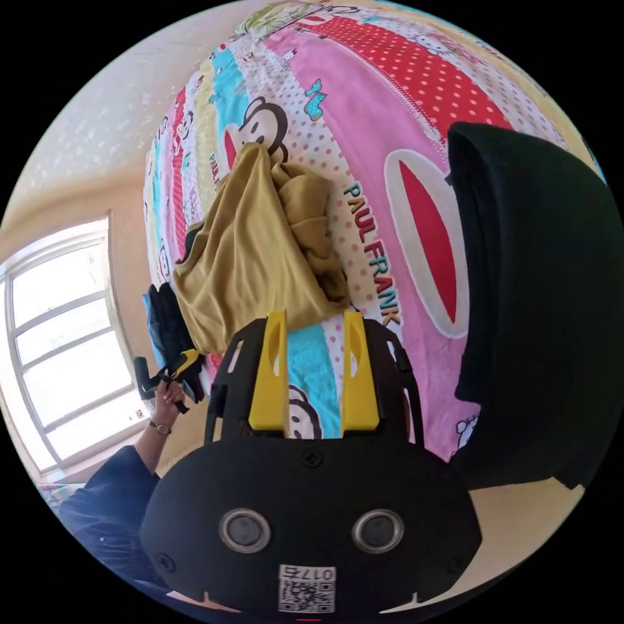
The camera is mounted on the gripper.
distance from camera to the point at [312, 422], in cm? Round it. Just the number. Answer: 29
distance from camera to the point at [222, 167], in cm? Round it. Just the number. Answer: 25
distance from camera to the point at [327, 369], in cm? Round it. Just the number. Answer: 26
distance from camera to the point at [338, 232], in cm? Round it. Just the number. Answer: 19
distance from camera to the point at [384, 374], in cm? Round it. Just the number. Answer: 8
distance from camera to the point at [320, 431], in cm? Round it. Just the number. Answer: 29
